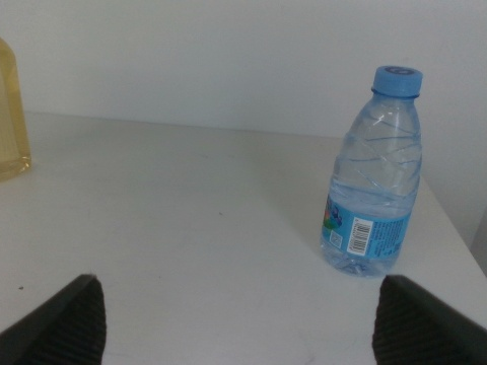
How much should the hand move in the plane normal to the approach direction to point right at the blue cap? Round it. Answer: Correction is 0.11 m right and 0.03 m up.
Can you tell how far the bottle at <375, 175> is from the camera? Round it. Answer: Looks like 0.34 m.
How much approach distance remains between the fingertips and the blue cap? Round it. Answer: Approx. 0.22 m.
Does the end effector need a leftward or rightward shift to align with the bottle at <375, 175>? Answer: Right, as far as I can tell.
